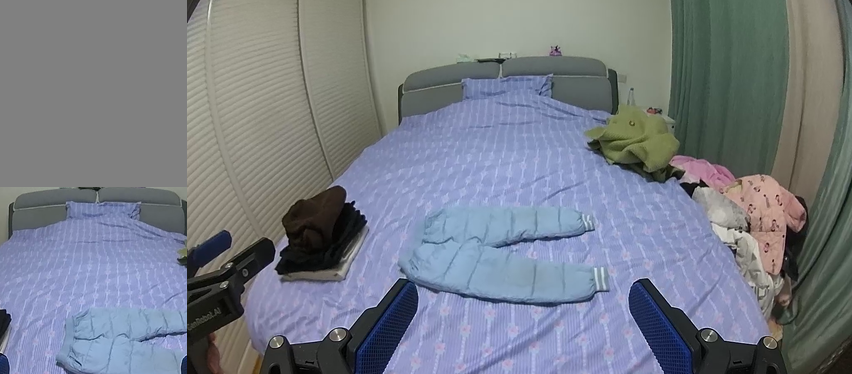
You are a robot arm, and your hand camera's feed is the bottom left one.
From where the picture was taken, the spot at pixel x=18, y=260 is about 133.3 centimeters away.
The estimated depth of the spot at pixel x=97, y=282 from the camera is 101.3 centimeters.
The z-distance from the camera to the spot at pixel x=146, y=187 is 212.3 centimeters.
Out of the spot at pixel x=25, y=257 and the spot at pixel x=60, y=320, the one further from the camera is the spot at pixel x=25, y=257.
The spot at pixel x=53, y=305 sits 85.4 centimeters from the camera.
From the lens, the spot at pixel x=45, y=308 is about 83.0 centimeters away.
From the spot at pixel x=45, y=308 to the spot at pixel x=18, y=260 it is 64.0 centimeters.
